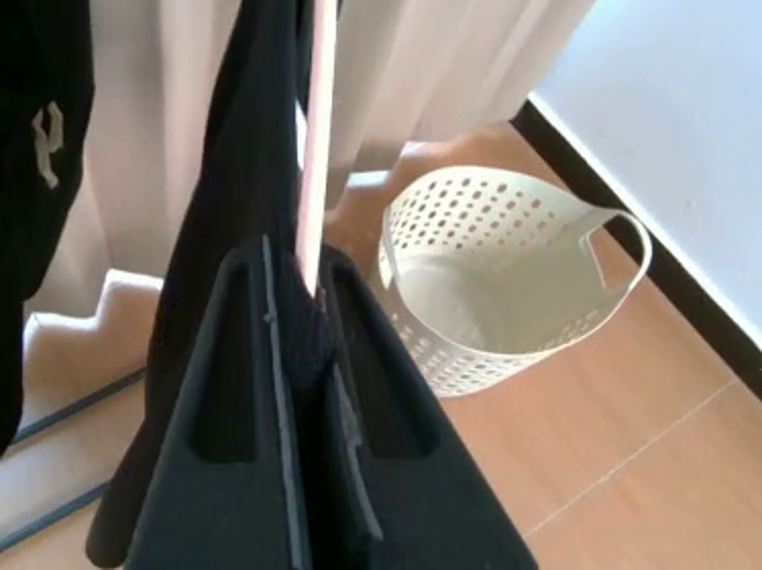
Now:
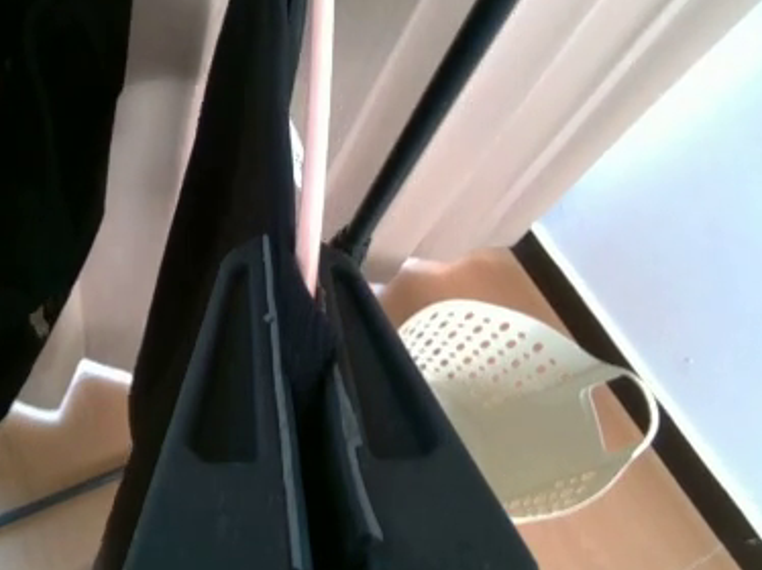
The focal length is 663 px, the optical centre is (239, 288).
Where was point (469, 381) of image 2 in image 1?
[477, 249]
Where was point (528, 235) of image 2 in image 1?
[526, 105]
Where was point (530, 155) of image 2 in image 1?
[513, 17]
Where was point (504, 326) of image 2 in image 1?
[501, 188]
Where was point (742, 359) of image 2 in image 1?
[741, 191]
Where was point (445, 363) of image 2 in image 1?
[451, 234]
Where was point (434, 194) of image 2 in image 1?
[421, 68]
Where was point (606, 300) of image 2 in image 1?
[607, 157]
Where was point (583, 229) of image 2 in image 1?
[579, 89]
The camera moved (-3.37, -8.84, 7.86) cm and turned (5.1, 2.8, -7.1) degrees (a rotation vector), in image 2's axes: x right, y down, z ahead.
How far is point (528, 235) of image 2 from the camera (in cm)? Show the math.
Same point in image 1: (526, 105)
Lens distortion: small
Without the rotation = (526, 105) rotated by (-5.1, -2.8, 7.1) degrees = (500, 203)
Disparity in y = 203 − 235 = -32 px
Pixels from centre = 203 − 288 = -85 px
Depth = (focal length × move down − pixels from centre × move ahead) / disparity = (663 × (-8.84) − (-85) × 7.86) / (-32) = (-5860.92 − (-668.1)) / (-32) = -5192.82 / (-32) = 162.3 cm
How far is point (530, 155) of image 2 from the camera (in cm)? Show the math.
Same point in image 1: (513, 17)
Lens distortion: small
Without the rotation = (513, 17) rotated by (-5.1, -2.8, 7.1) degrees = (495, 120)
Disparity in x = 495 − 530 = -35 px
Pixels from centre = 495 − 239 = 256 px
Depth = (focal length × move right − pixels from centre × move ahead) / disparity = (663 × (-3.37) − 256 × 7.86) / (-35) = (-2234.31 − 2012.16) / (-35) = -4246.47 / (-35) = 121.3 cm
